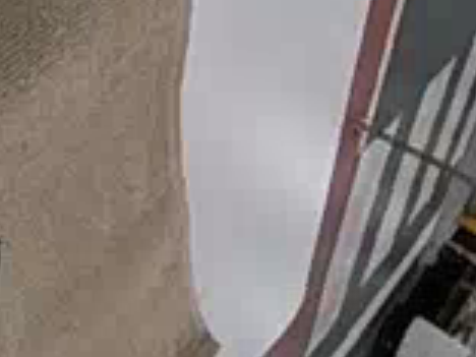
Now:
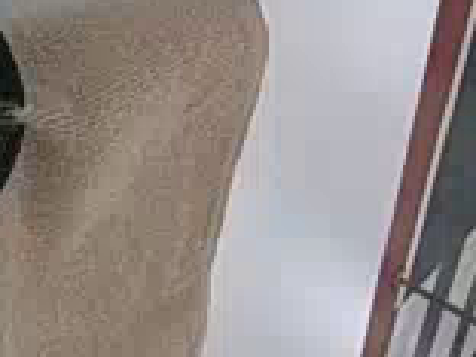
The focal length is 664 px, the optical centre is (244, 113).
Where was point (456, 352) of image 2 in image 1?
[415, 191]
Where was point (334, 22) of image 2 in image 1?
out of view
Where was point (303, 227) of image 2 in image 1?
out of view
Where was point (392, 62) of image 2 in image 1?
out of view
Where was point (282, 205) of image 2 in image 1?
out of view
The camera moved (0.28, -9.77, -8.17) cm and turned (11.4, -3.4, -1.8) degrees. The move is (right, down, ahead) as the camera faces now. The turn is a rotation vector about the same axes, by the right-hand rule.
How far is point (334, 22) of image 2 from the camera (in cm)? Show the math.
Match in image 1: out of view, so can't triangulate
Depth by eye ≈ 43.0 cm
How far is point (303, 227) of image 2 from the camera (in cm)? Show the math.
Match in image 1: out of view, so can't triangulate
Depth by eye ≈ 50.3 cm
